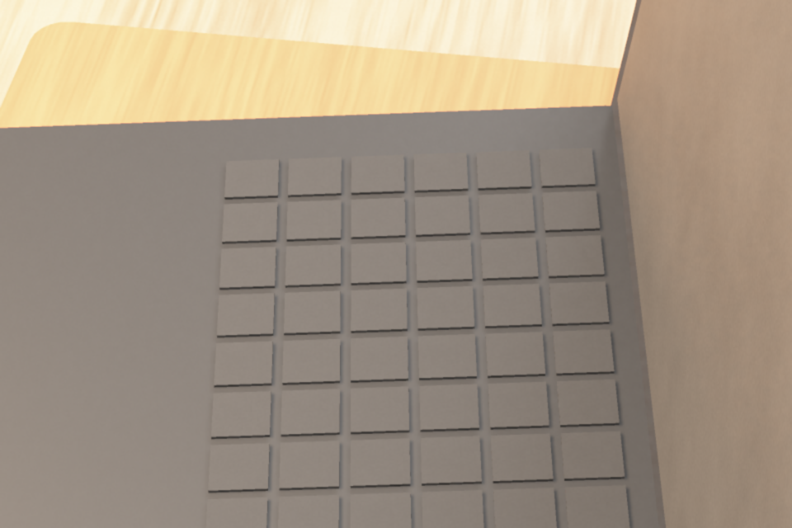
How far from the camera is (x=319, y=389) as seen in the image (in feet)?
2.237

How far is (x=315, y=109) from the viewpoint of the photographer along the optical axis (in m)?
0.785

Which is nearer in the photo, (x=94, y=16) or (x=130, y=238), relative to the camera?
(x=130, y=238)

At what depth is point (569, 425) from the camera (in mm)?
669

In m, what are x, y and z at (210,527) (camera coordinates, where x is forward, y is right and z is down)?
(0.649, -0.049, 0.069)

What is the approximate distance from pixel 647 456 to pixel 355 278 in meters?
0.105

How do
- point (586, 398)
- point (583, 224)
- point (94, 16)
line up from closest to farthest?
1. point (586, 398)
2. point (583, 224)
3. point (94, 16)

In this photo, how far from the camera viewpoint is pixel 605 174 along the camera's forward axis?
2.429 feet

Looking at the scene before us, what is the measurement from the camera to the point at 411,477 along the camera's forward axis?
659 mm

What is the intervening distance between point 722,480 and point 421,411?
0.399ft

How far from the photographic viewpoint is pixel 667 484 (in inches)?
24.99

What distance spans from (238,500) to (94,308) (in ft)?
0.282

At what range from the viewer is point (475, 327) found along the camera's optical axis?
0.698 metres

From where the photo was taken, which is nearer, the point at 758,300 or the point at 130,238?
the point at 758,300

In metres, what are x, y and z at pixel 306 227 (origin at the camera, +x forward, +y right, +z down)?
(0.728, -0.026, -0.011)

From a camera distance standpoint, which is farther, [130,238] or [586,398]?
[130,238]

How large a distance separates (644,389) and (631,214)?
61mm

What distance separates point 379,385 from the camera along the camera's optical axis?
0.683 meters

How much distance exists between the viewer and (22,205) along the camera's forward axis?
0.741 meters

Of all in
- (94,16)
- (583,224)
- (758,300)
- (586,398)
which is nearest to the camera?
(758,300)

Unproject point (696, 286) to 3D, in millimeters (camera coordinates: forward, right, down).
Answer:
(619, 75, 6)

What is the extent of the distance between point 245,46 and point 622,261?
16.5 centimetres

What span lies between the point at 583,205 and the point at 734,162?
0.473ft
